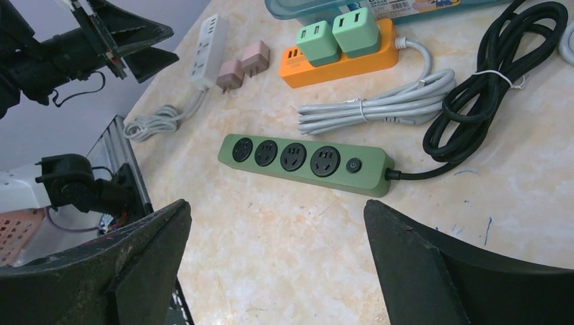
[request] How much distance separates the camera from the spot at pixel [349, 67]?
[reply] 36.5 cm.
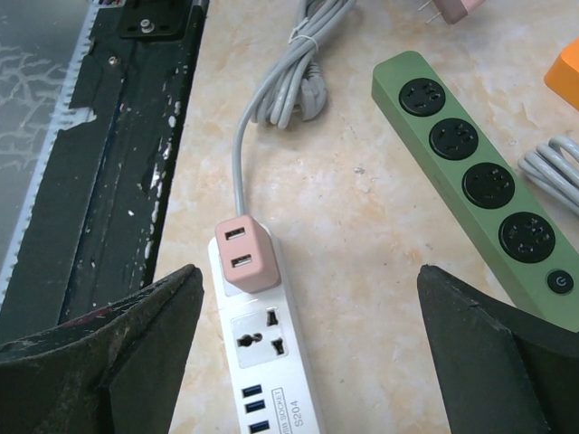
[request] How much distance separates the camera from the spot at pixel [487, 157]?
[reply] 27.8 cm.
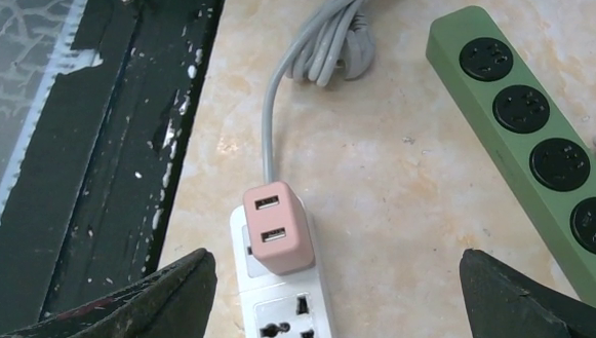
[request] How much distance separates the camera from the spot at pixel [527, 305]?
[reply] 8.9 cm.
